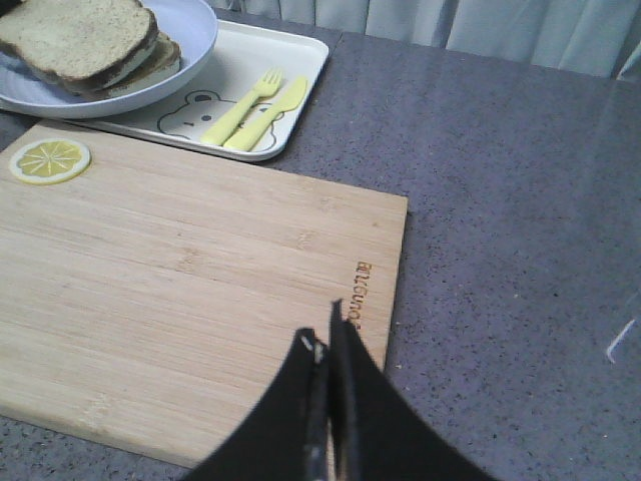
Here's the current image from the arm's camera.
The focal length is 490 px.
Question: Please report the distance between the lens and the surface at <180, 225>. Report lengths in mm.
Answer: Approximately 362 mm

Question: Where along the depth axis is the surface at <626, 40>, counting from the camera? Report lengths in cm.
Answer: Approximately 63.6 cm

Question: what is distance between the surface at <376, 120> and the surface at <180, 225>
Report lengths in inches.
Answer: Approximately 10.3 in

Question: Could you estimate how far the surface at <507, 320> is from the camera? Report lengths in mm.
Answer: Approximately 349 mm

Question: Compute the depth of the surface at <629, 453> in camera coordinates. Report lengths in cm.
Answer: Approximately 28.6 cm

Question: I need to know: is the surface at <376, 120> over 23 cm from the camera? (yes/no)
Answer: Yes

